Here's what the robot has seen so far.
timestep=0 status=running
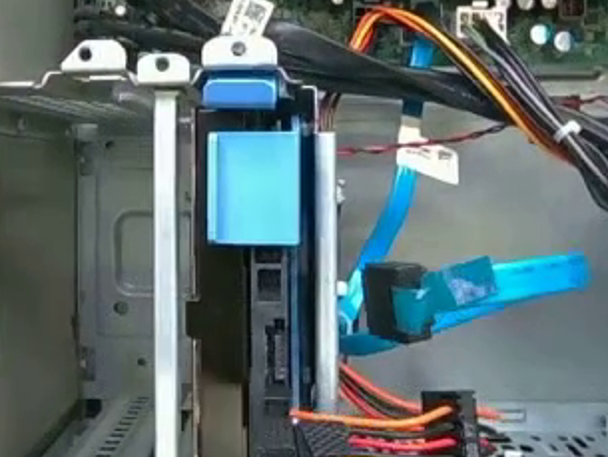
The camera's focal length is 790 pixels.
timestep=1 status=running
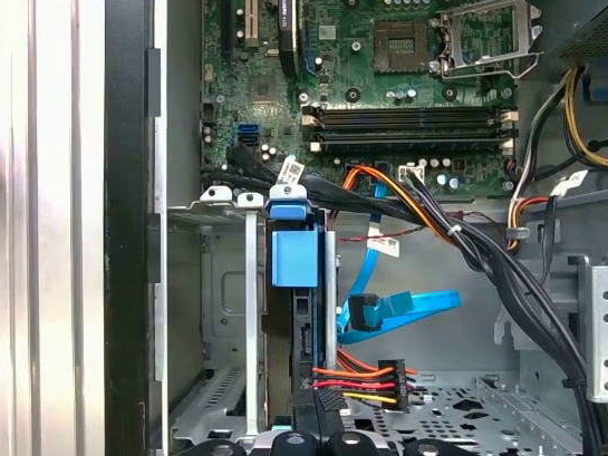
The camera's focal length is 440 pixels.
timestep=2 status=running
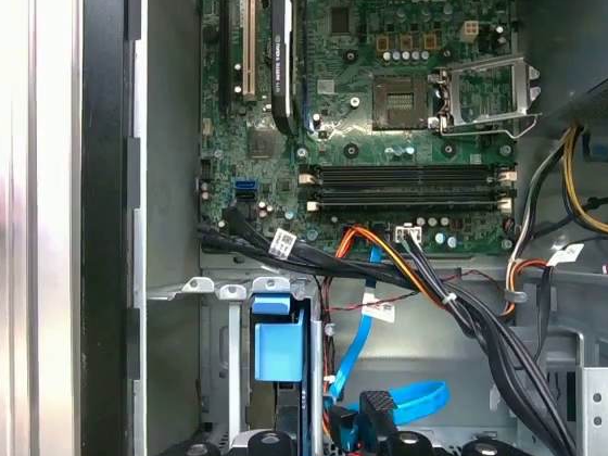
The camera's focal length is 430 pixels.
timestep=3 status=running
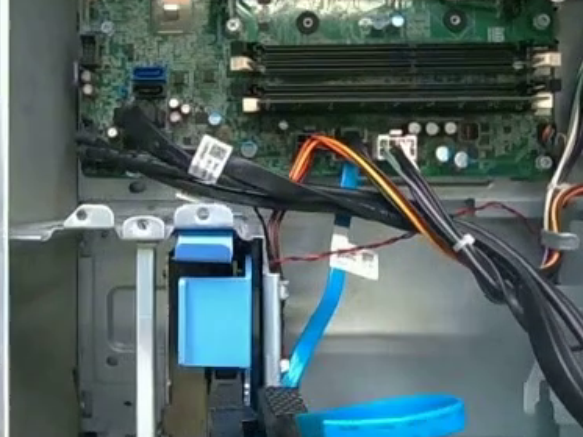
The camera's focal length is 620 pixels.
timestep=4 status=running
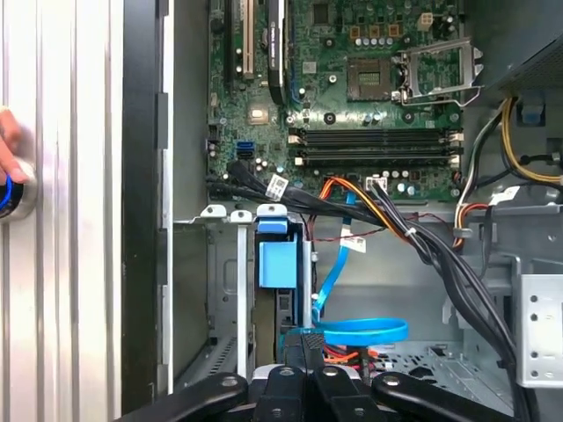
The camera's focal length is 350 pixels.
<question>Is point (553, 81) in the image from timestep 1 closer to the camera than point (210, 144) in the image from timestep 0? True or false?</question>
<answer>False</answer>
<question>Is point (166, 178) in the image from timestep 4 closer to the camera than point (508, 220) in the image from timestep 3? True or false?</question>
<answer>True</answer>
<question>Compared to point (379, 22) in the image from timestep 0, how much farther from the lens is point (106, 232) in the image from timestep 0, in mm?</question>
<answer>48</answer>
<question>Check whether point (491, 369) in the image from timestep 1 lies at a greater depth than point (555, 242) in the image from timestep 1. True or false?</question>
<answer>True</answer>
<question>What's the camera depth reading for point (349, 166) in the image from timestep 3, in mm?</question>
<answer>286</answer>
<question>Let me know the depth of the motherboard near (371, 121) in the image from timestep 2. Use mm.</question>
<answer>340</answer>
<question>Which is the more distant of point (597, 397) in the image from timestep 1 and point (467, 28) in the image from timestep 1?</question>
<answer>point (467, 28) in the image from timestep 1</answer>
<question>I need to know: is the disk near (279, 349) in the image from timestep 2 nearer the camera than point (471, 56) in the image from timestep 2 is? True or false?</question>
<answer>True</answer>
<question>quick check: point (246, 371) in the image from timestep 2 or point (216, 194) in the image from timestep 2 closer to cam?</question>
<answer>point (246, 371) in the image from timestep 2</answer>
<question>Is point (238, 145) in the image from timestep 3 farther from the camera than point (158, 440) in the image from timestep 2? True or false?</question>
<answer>True</answer>
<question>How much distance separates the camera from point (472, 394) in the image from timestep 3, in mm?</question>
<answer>352</answer>
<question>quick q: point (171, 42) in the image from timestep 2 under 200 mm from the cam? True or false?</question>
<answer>False</answer>
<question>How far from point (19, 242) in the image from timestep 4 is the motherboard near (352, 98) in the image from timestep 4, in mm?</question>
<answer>387</answer>
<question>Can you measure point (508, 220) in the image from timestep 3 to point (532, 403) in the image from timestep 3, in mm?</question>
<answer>92</answer>
